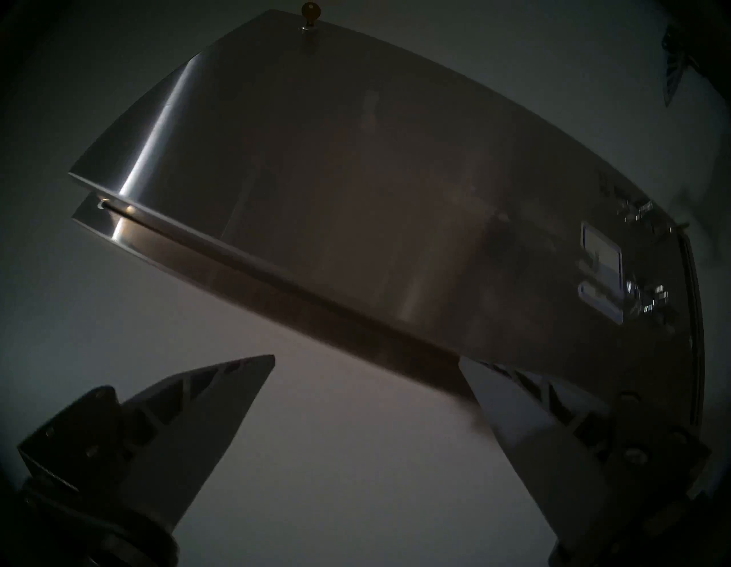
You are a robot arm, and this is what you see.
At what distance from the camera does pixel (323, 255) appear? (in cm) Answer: 17.1
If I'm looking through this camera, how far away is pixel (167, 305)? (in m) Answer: 0.191
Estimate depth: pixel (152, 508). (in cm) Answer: 4.7
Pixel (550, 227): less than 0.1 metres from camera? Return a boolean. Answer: False
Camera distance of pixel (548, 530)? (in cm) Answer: 18.2
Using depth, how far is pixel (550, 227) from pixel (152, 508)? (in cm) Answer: 28.7
